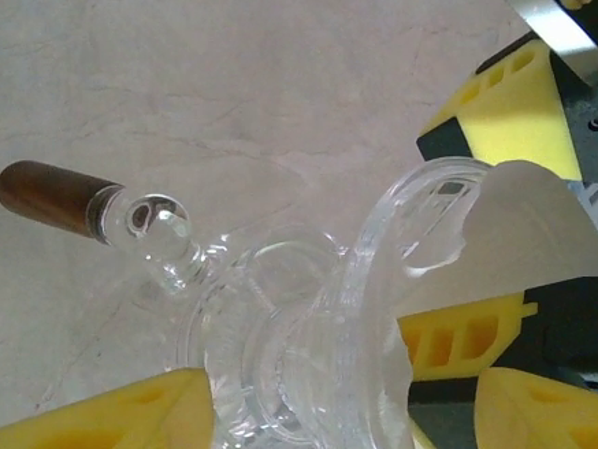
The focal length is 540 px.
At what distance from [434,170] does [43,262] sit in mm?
194

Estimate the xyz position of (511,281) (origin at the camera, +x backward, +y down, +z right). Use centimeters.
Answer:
(-13.8, 1.5, 5.6)

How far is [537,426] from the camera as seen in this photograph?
0.068 m

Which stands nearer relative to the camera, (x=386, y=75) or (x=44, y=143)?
(x=44, y=143)

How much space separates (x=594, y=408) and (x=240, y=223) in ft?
0.830

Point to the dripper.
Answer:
(253,412)

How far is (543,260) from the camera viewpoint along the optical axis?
0.458ft

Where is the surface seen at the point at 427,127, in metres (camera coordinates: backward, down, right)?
(-0.207, -0.038, 0.051)

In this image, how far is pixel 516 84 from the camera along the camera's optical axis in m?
0.176

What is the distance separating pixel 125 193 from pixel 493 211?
0.368 ft

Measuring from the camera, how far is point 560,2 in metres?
0.089

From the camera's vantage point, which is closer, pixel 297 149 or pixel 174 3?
pixel 174 3

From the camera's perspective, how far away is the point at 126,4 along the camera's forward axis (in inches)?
11.58

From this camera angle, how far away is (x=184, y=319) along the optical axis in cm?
28.3

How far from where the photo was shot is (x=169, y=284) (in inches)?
7.23

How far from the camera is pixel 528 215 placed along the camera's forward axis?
13.9 centimetres

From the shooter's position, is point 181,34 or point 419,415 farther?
point 181,34

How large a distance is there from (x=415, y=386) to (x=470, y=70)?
0.427 meters
